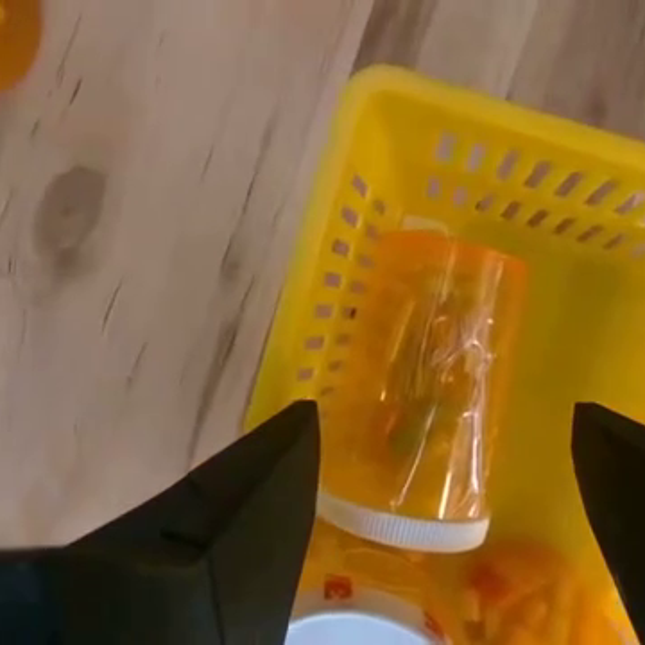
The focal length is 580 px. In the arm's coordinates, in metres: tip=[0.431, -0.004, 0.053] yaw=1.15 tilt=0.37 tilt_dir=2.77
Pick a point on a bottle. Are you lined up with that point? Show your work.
Bottle: at (432, 398)
Where the gripper would land: (448, 407)
Offset right in the image ~ -0.003 m
Offset up in the image ~ 0.002 m
Image right, in the arm's axes = (cos(yaw), sin(yaw)) = (cos(1.15), sin(1.15)) = (0.408, 0.913)
Image up, in the arm's axes = (-sin(yaw), cos(yaw)) = (-0.913, 0.408)
Move = offset right * image right + offset up * image up = -0.003 * (0.408, 0.913) + 0.002 * (-0.913, 0.408) = (-0.003, -0.002) m
Target = tip + move = (0.431, -0.004) + (-0.003, -0.002) = (0.428, -0.006) m
Distance to move = sqrt((-0.003)**2 + (-0.002)**2) = 0.004 m
Lined up (within 0.02 m)? 0.004 < 0.02, so yes
